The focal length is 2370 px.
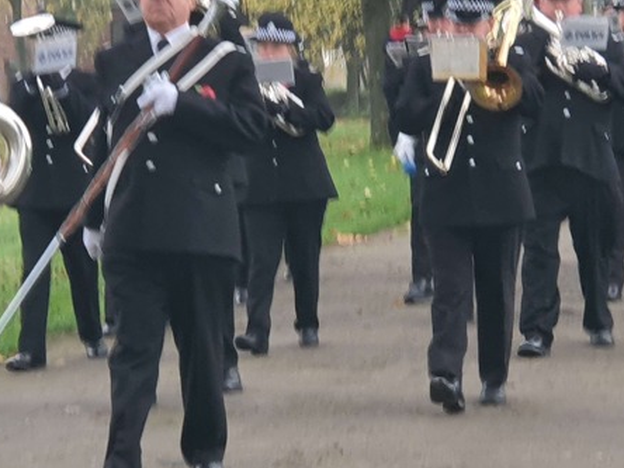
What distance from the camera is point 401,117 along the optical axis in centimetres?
1059

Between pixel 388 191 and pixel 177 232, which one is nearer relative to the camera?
pixel 177 232

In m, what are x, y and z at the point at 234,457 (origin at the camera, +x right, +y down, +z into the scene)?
(-0.30, 0.87, 9.26)

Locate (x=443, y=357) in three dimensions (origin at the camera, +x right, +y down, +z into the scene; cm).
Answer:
(57, 54, 1039)

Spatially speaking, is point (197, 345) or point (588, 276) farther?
point (588, 276)

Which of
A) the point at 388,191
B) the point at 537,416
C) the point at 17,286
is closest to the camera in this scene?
the point at 537,416

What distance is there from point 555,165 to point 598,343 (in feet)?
3.20

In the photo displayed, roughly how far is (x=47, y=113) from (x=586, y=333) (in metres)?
3.18

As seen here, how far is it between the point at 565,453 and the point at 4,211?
1800 centimetres

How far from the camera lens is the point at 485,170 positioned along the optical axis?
10.5m

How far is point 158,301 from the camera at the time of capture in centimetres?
840

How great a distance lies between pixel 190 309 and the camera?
8.46 m

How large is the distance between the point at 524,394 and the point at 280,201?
2408 millimetres

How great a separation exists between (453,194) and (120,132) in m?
2.50

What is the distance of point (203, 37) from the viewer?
8.31 metres

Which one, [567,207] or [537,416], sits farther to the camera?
[567,207]

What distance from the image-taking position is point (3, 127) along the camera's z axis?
1109 centimetres

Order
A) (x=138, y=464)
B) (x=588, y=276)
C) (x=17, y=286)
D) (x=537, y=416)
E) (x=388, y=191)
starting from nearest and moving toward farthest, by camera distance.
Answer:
(x=138, y=464)
(x=537, y=416)
(x=588, y=276)
(x=17, y=286)
(x=388, y=191)

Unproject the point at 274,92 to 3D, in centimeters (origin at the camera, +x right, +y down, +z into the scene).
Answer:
(-20, -78, 1296)

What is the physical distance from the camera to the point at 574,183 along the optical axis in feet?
41.7

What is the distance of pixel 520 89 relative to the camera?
10377mm

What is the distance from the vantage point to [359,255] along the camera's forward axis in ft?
61.8

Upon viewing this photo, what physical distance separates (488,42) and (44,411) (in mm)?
2572
